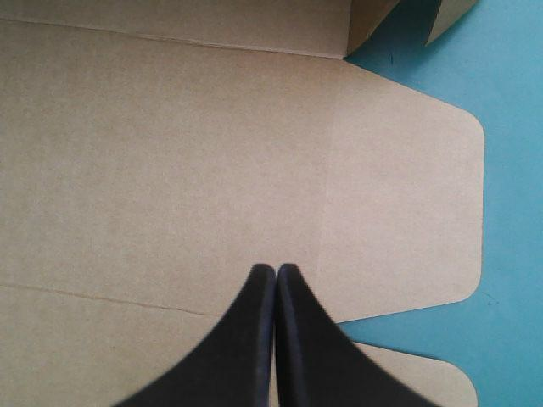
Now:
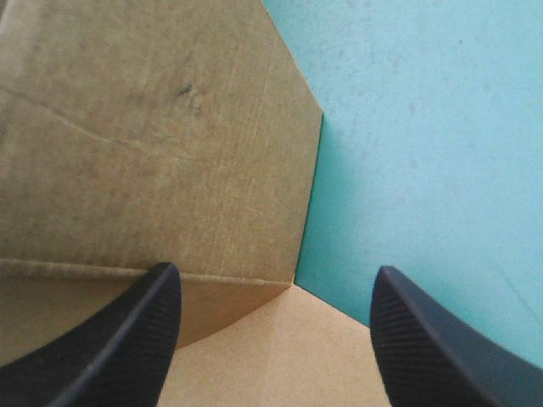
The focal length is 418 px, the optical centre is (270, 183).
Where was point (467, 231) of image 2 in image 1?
[539, 55]
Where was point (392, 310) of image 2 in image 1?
on the gripper
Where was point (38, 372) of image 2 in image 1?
on the gripper
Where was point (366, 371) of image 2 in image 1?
[462, 141]
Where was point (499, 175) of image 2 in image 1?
out of view
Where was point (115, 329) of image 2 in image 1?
on the gripper
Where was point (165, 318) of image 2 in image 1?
on the gripper
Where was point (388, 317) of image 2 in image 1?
on the gripper
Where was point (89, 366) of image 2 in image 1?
on the gripper
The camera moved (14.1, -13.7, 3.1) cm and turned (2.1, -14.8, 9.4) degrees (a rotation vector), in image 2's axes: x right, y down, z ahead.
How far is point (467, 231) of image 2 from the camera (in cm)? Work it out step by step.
Match in image 1: (539, 55)
Lens distortion: small
Without the rotation = (539, 55) rotated by (-2.1, 14.8, -9.4) degrees = (688, -17)
Shift in y = -17 - 231 = -248 px
Pixels from centre = -17 - 183 = -200 px
Depth = (focal length × move down - pixels from centre × move ahead) / shift = (418 × (-13.7) - (-200) × 3.1) / (-248) = (-5726.6 - (-620)) / (-248) = -5106.6 / (-248) = 20.6 cm
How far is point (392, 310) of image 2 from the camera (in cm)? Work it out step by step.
Match in image 1: it moves with the camera, so can't triangulate
Depth ≈ 10.2 cm
